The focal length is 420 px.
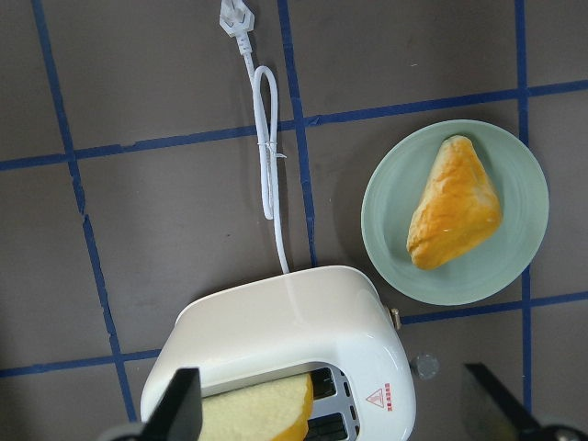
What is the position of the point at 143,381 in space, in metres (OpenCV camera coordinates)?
(-0.187, 0.197, 0.510)

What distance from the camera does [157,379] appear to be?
0.340 metres

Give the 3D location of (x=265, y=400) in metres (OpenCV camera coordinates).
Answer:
(-0.025, 0.135, 0.313)

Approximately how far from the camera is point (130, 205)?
18.30 inches

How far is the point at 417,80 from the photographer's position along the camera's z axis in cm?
44.4

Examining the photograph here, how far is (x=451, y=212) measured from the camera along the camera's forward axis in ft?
1.391

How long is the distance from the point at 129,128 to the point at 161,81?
0.060 m

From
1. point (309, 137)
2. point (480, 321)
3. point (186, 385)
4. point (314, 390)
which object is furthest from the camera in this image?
point (480, 321)

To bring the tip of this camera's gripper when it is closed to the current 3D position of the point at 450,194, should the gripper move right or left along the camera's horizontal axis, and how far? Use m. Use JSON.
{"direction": "right", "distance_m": 0.140}

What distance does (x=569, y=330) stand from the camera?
0.507 m

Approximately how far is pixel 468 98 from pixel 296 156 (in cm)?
19.2

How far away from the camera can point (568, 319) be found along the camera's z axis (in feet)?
1.652

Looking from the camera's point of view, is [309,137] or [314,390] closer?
[314,390]

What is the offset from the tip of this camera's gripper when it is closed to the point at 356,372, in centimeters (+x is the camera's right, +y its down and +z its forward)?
(3.3, 6.1, 17.3)

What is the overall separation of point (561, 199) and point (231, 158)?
0.369 meters

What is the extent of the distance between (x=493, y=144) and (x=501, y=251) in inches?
4.71

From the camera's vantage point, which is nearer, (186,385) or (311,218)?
(186,385)

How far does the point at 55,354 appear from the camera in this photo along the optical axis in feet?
1.638

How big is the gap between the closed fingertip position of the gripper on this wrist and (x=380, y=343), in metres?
0.185

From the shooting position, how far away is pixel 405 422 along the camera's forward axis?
13.40 inches

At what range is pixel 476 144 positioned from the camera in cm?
45.0

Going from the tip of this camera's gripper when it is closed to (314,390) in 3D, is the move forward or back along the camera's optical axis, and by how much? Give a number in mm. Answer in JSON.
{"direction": "forward", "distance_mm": 192}

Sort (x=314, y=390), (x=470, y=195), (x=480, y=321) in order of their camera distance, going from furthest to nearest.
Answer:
(x=480, y=321)
(x=470, y=195)
(x=314, y=390)

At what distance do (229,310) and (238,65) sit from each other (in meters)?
0.250

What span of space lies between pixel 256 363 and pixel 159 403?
0.220 m

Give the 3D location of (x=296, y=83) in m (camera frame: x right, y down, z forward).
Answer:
(-0.003, -0.140, 0.442)
